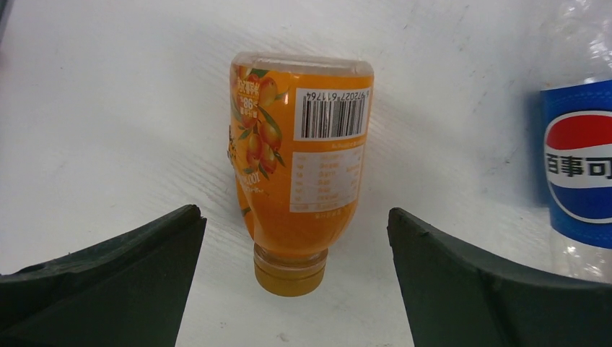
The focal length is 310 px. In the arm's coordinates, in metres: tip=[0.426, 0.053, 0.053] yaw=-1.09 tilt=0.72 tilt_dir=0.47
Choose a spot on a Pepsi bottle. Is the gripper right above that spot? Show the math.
Pepsi bottle: pixel (576, 94)
Where the gripper would land: (293, 212)
Error right in the picture ≈ 0.126 m
Error up in the picture ≈ 0.056 m
Picture right, in the arm's axes = (cos(yaw), sin(yaw)) = (cos(-1.09), sin(-1.09)) = (0.462, -0.887)
Picture up, in the arm's axes = (-sin(yaw), cos(yaw)) = (0.887, 0.462)
Move = error right · picture right + error up · picture up = 0.126 · (0.462, -0.887) + 0.056 · (0.887, 0.462) = (0.108, -0.086) m
New position = tip + move = (0.426, 0.053) + (0.108, -0.086) = (0.534, -0.033) m
Length of the move = √(0.108² + (-0.086)²) = 0.138 m
Lined up (within 0.02 m)? 0.138 ≥ 0.02, so no
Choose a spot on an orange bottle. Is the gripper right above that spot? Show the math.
Orange bottle: pixel (300, 97)
Where the gripper would land: (293, 212)
Error right in the picture ≈ 0.003 m
Error up in the picture ≈ 0.050 m
Picture right, in the arm's axes = (cos(yaw), sin(yaw)) = (cos(-1.09), sin(-1.09)) = (0.462, -0.887)
Picture up, in the arm's axes = (-sin(yaw), cos(yaw)) = (0.887, 0.462)
Move = error right · picture right + error up · picture up = 0.003 · (0.462, -0.887) + 0.050 · (0.887, 0.462) = (0.046, 0.020) m
New position = tip + move = (0.426, 0.053) + (0.046, 0.020) = (0.472, 0.073) m
Length of the move = √(0.046² + 0.020²) = 0.050 m
Lined up (within 0.02 m)? 0.050 ≥ 0.02, so no
